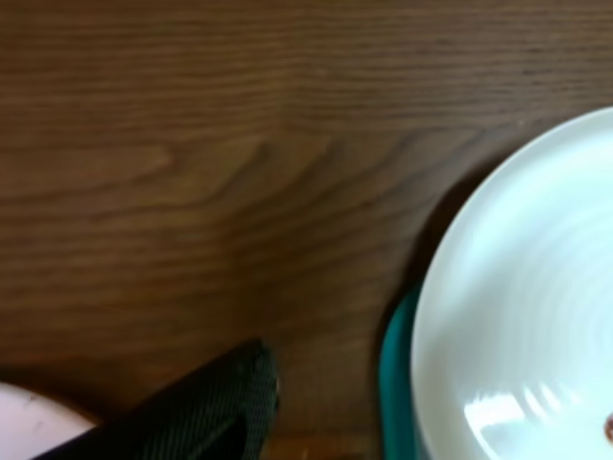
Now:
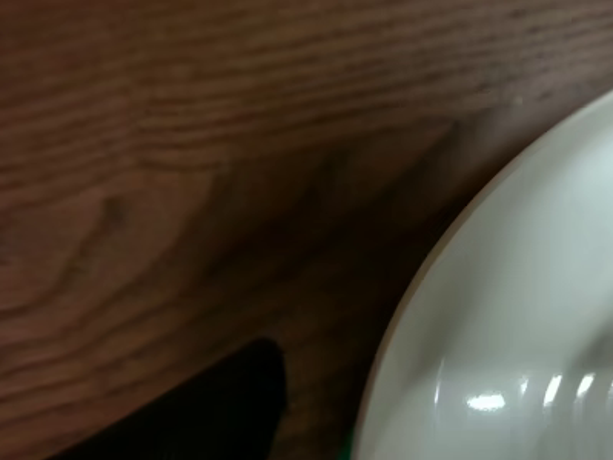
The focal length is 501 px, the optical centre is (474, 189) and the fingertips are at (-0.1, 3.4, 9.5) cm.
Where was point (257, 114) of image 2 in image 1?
[364, 106]
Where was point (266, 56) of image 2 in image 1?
[376, 72]
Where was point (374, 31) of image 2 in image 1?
[442, 68]
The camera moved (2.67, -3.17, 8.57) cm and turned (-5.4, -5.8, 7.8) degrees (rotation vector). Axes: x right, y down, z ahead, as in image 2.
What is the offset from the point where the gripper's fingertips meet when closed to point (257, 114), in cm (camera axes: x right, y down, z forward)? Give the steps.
In image 1: (364, 106)
Lens distortion: small
Corrected for the turn = (364, 106) rotated by (5.4, 5.8, -7.8) degrees = (401, 71)
Parallax in x = 401 - 257 = 144 px
Pixels from centre = 401 - 474 = -73 px
Depth = (focal length * move right - pixels from centre * move ahead) / parallax = (501 * 2.67 - (-73) * 8.57) / 144 = (1337.67 - (-625.61)) / 144 = 1963.28 / 144 = 13.6 cm
Right of the camera = (x - centre x) * depth / focal length = (257 - 474) * 13.6 / 501 = -5.9 cm
Down from the camera = (y - centre y) * depth / focal length = (114 - 189) * 13.6 / 501 = -2.0 cm
Offset = (right, down, depth) - fingertips = (-5.9, -2.0, 13.6) - (-0.1, 3.4, 9.5) = (-5.8, -5.4, 4.1) cm
Between the fingers? no
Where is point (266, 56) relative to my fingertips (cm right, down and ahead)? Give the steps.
In image 1: (376, 72)
Lens distortion: small
Corrected for the turn = (376, 72) rotated by (5.4, 5.8, -7.8) degrees = (408, 35)
Parallax in x = 408 - 266 = 142 px
Pixels from centre = 408 - 474 = -66 px
Depth = (focal length * move right - pixels from centre * move ahead) / parallax = (501 * 2.67 - (-66) * 8.57) / 142 = (1337.67 - (-565.62)) / 142 = 1903.29 / 142 = 13.4 cm
Right of the camera = (x - centre x) * depth / focal length = (266 - 474) * 13.4 / 501 = -5.6 cm
Down from the camera = (y - centre y) * depth / focal length = (56 - 189) * 13.4 / 501 = -3.6 cm
Offset = (right, down, depth) - fingertips = (-5.6, -3.6, 13.4) - (-0.1, 3.4, 9.5) = (-5.5, -7.0, 3.9) cm
Between the fingers? no
